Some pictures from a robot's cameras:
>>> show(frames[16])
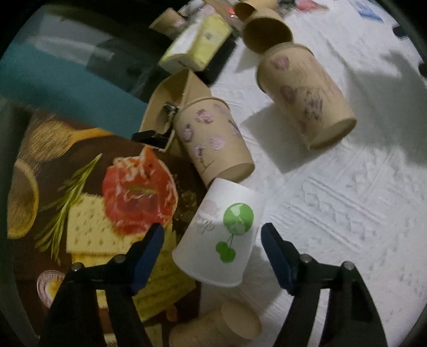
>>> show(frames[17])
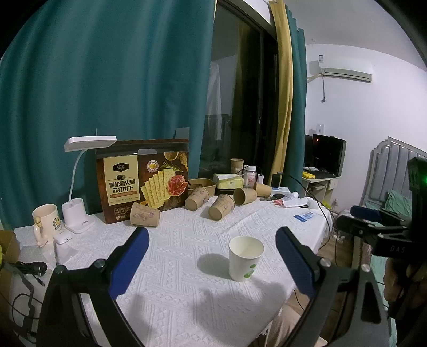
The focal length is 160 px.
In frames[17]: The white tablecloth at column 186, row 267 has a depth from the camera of 338 millimeters.
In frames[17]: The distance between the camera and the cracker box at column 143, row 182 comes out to 508 millimeters.
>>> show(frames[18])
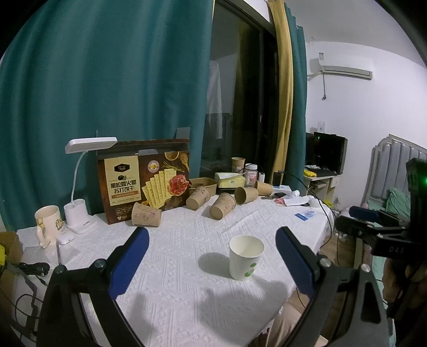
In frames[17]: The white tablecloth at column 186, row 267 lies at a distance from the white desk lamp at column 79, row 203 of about 398 millimeters.
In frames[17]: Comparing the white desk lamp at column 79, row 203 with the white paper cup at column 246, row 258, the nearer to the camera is the white paper cup.
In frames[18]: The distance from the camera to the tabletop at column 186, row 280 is 300 millimeters.
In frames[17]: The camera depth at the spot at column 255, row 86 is 1228 millimeters.
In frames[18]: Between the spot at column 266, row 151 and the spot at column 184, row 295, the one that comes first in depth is the spot at column 184, row 295.
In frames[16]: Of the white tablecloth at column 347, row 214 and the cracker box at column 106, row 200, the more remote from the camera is the cracker box.
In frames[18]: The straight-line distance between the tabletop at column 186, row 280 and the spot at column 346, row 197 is 2307 millimeters.
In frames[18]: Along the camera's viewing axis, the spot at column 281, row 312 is 236 millimeters out.
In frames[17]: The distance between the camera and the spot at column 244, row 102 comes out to 1343 millimeters.
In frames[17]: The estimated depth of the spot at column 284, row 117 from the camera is 1096 millimeters.
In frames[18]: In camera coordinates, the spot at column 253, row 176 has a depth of 865 millimeters.
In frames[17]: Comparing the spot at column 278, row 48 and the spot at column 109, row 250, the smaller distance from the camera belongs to the spot at column 109, row 250.
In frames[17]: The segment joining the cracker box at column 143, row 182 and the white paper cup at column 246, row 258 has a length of 396 millimeters.
